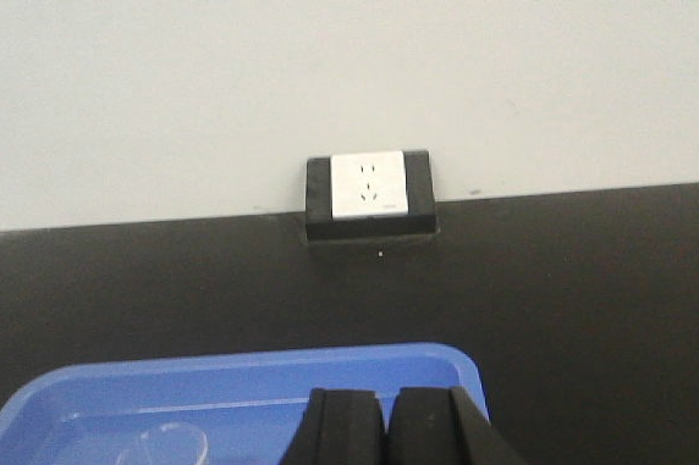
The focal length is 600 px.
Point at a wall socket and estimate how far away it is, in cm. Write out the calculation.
Location: (368, 180)
Opposite edges: (331, 187), (404, 182)
Apparent size = sqrt((404 - 331)^2 + (187 - 182)^2) = 73 px
Real size: about 8.6 cm
Distance from the camera = focal length * real size / apparent size = 600 * 8.6 / 73 = 70.7 cm
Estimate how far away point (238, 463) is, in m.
0.413
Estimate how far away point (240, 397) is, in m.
0.458
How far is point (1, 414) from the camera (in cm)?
42.1
